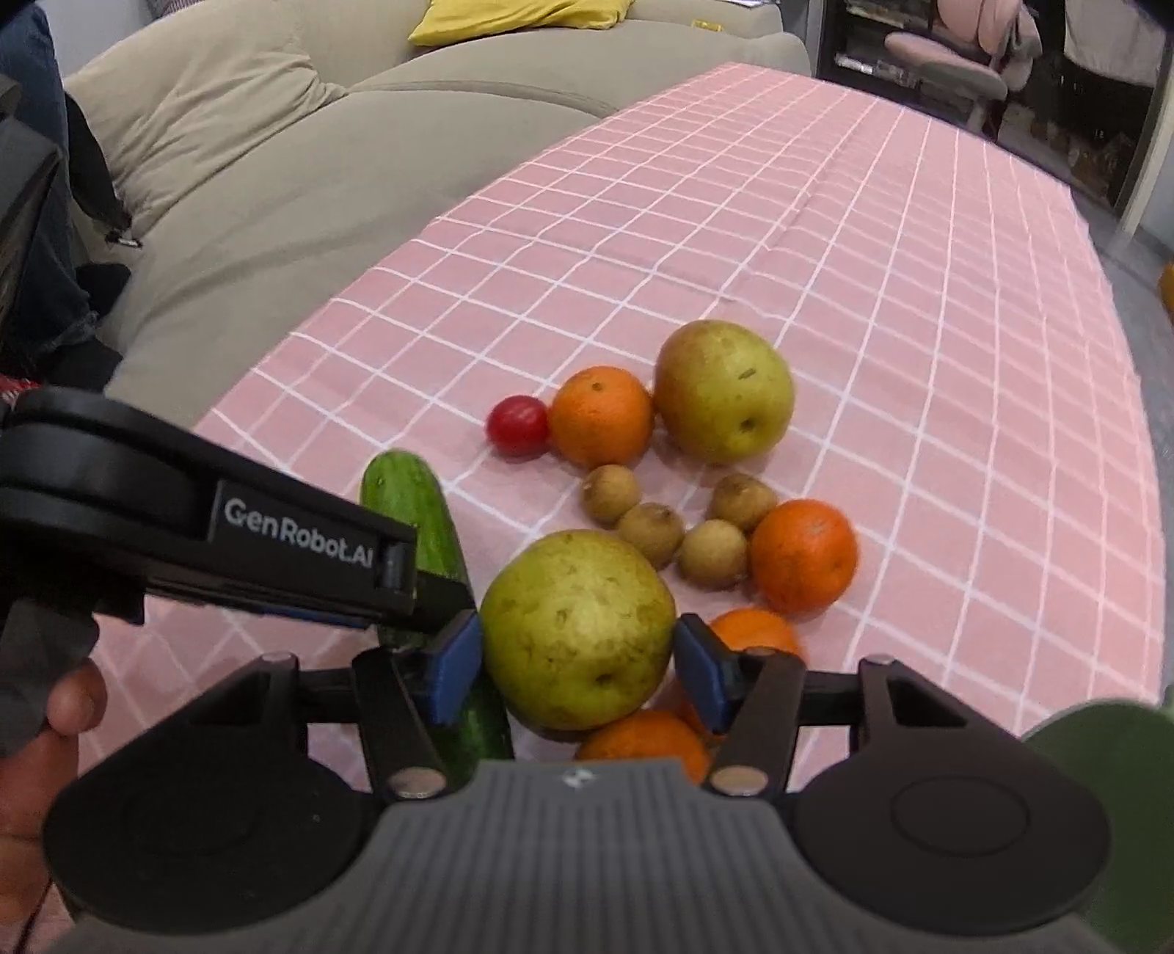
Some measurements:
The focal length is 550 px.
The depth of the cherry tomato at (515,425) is 24.7 centimetres.
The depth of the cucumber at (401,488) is 20.2 centimetres.
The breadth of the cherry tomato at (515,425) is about 2.8 centimetres.
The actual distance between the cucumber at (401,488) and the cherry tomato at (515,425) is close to 6.6 centimetres.
